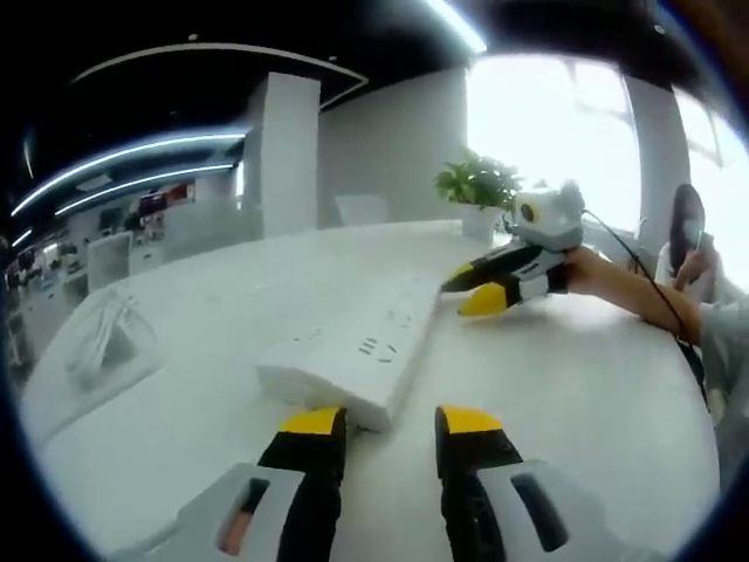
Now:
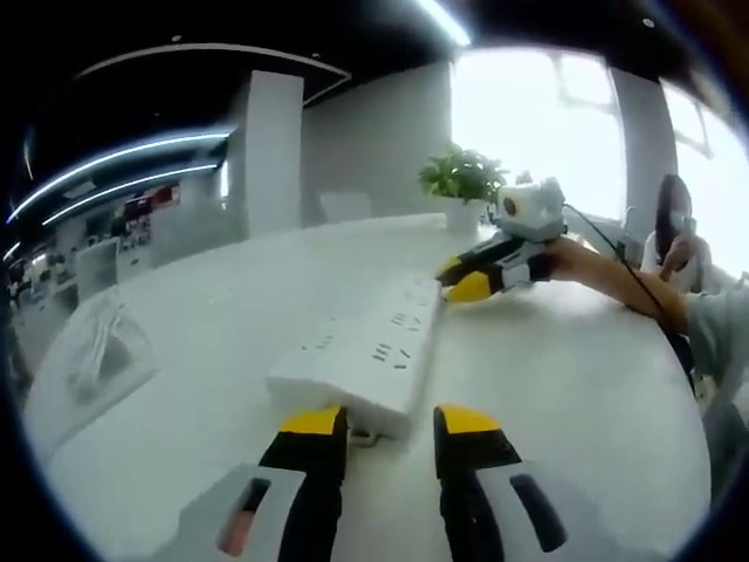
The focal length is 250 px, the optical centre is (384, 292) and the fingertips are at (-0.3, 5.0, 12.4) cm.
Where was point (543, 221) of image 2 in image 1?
[562, 228]
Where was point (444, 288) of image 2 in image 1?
[449, 292]
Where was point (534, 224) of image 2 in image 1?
[552, 231]
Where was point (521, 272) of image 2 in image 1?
[539, 283]
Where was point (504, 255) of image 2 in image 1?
[522, 265]
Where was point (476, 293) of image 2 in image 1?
[492, 304]
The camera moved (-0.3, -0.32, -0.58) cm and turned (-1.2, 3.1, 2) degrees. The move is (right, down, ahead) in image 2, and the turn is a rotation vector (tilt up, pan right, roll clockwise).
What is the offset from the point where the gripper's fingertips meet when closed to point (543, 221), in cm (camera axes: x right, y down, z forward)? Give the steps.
In image 1: (562, 228)
Lens distortion: too large to triangulate
Depth by eye ≈ 21.7 cm
Right of the camera ≈ 16.9 cm
Down from the camera ≈ -7.5 cm
From the fingertips = (right, down, depth) − fingertips = (16.9, -7.5, 21.7) − (-0.3, 5.0, 12.4) = (17.2, -12.5, 9.3) cm
Between the fingers? no
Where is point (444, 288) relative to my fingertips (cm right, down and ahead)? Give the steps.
In image 1: (449, 292)
Lens distortion: small
With the camera's turn undone = (449, 292) rotated by (1.2, -3.1, -2) degrees = (435, 285)
Disparity in x = 435 − 444 = -9 px, too small to triangulate
Depth by eye ≈ 29.1 cm
Right of the camera = (x − centre x) × depth / focal length = (444 − 384) × 29.1 / 250 = 7.0 cm
Down from the camera = (y − centre y) × depth / focal length = (288 − 292) × 29.1 / 250 = -0.5 cm
From the fingertips = (right, down, depth) − fingertips = (7.0, -0.5, 29.1) − (-0.3, 5.0, 12.4) = (7.3, -5.5, 16.7) cm
Between the fingers? no
